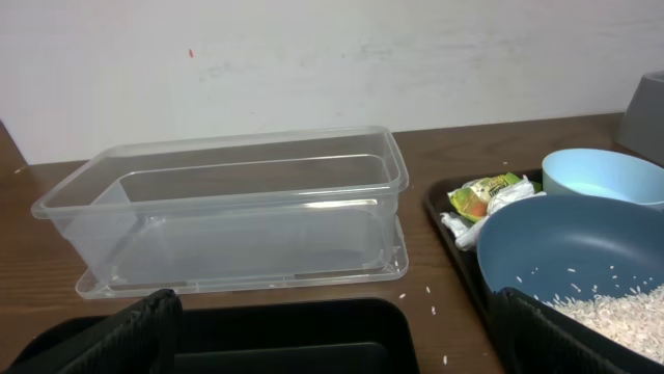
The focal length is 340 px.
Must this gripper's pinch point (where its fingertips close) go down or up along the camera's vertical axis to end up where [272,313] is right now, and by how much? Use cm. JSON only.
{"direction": "down", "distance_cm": 6.2}

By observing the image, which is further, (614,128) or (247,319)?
(614,128)

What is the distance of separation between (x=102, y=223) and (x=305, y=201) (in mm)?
177

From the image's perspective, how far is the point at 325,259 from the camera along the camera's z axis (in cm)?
32.0

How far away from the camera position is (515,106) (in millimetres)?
606

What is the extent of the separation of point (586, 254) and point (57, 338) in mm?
447

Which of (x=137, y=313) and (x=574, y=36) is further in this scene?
(x=574, y=36)

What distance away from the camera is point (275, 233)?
0.29m

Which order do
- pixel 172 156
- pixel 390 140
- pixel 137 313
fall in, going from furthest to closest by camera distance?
pixel 172 156
pixel 390 140
pixel 137 313

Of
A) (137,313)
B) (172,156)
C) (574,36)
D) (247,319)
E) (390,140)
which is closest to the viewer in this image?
(137,313)

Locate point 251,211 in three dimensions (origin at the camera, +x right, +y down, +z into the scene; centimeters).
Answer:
(-6.9, 1.9, 27.9)

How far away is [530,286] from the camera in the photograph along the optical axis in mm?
291

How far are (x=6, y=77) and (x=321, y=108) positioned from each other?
505 mm

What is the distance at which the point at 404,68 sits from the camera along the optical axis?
562 millimetres

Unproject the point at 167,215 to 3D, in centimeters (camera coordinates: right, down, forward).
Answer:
(-14.0, 2.3, 28.2)

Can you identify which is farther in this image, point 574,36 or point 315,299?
point 574,36

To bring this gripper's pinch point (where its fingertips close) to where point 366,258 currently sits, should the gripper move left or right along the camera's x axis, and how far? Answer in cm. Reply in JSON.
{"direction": "right", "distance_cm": 3.2}

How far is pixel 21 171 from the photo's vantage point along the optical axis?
597mm

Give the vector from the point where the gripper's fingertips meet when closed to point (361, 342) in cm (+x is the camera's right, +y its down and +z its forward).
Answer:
(2.2, 8.8, 16.9)

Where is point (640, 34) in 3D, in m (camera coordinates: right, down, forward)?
(0.510, -0.255, 0.556)

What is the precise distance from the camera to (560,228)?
0.32 m

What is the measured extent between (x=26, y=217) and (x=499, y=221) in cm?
60.4

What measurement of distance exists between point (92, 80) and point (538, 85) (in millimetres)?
756

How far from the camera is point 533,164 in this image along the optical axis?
48.1cm

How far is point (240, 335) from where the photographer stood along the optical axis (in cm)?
26.2

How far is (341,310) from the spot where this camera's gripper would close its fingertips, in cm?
17.3

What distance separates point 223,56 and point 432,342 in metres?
0.50
